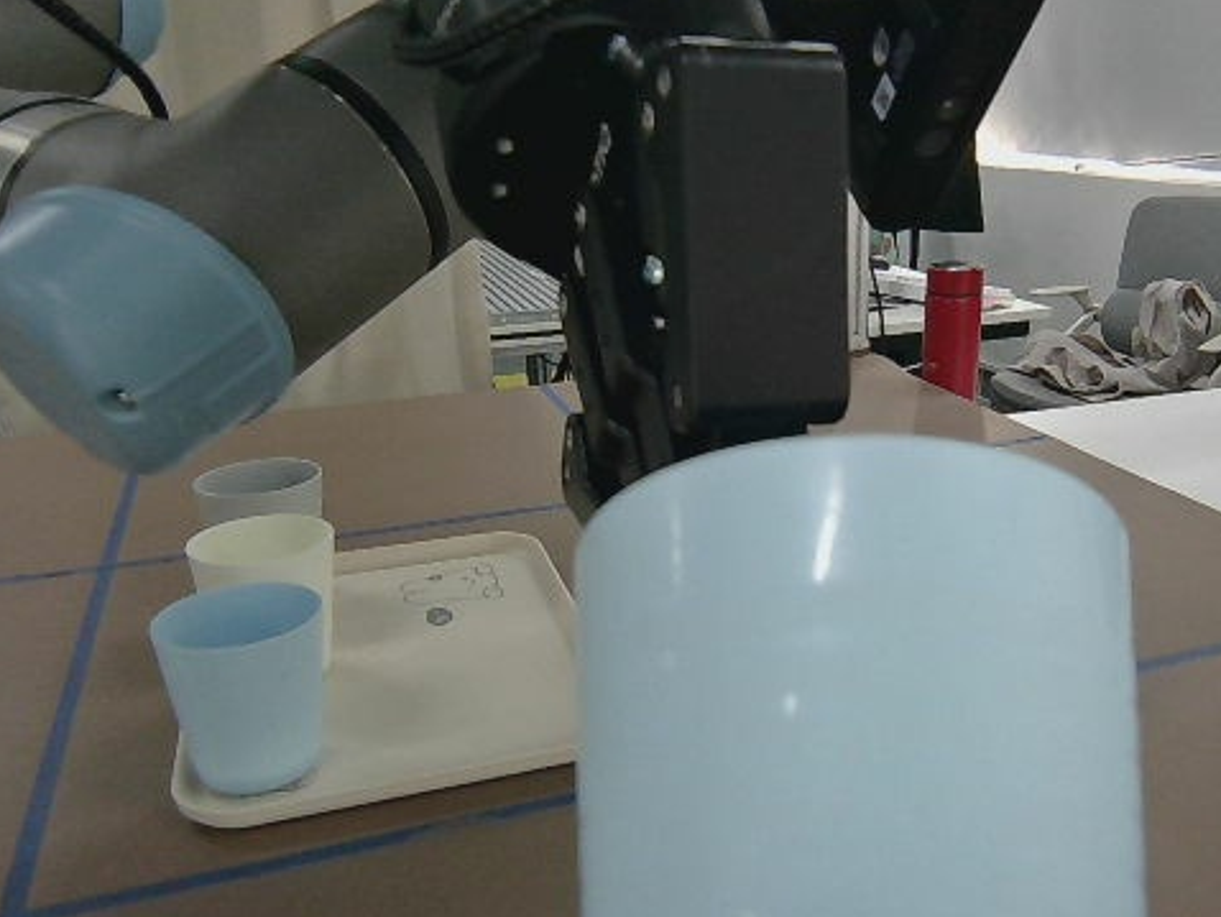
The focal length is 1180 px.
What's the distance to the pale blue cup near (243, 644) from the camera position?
58.1 cm, roughly.
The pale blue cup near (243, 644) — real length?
That's around 10.1 cm.
